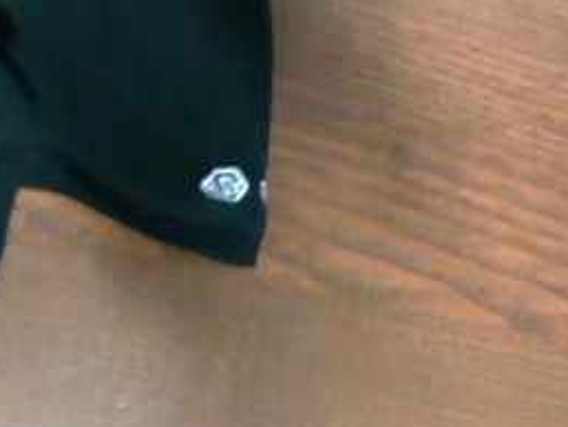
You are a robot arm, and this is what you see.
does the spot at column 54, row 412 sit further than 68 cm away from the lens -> No
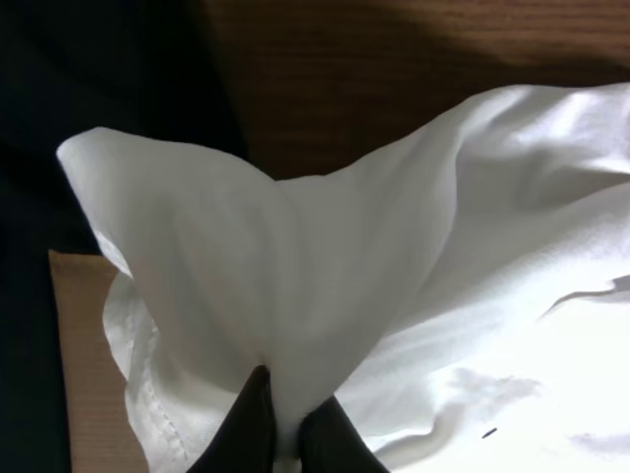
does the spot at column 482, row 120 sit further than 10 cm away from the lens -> Yes
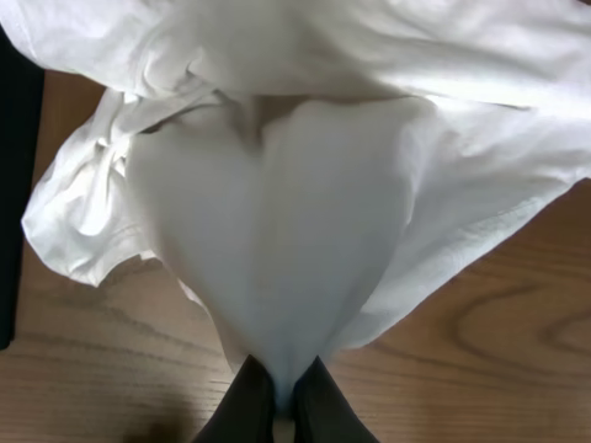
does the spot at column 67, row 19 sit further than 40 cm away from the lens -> No
